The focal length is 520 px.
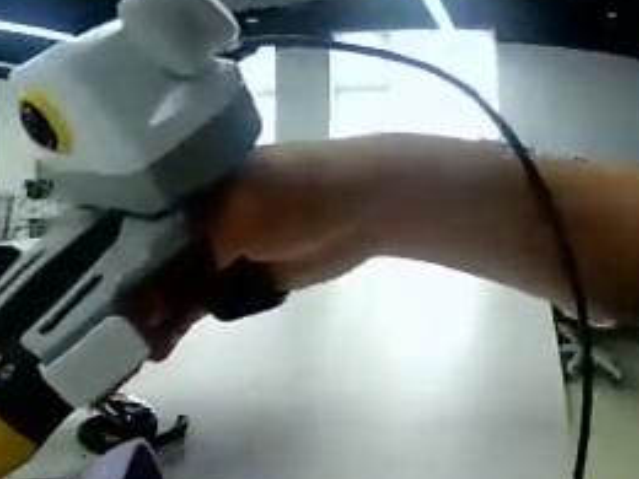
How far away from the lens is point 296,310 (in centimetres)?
45.1

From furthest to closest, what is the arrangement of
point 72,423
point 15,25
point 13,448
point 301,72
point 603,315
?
point 301,72
point 15,25
point 603,315
point 72,423
point 13,448

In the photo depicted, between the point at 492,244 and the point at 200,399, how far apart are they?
0.521 ft

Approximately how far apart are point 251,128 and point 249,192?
0.080ft

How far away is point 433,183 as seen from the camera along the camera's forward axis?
0.705 feet

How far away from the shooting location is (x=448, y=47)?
448.2 centimetres

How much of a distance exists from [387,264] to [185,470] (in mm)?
658

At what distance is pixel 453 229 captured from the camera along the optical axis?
0.22m

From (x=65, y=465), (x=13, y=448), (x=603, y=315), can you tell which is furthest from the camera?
(x=603, y=315)

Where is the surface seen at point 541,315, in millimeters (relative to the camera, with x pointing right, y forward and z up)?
(237, 511, -69)

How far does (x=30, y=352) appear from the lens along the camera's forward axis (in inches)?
5.50

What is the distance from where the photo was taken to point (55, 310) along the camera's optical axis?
150mm

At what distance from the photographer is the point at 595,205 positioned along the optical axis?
8.87 inches

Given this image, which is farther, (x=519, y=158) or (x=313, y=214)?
(x=519, y=158)

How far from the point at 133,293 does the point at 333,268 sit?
0.325ft

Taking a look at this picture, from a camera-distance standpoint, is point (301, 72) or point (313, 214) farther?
point (301, 72)

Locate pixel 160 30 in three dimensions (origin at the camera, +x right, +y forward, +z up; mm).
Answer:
(-45, 148, 67)

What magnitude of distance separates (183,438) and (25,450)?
76mm

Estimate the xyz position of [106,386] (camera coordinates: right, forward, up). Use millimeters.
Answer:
(-65, 145, -44)

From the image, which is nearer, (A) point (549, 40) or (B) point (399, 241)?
(B) point (399, 241)

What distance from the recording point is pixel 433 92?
14.929 feet

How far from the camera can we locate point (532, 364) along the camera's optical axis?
1.111ft

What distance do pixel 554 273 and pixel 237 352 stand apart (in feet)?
0.65
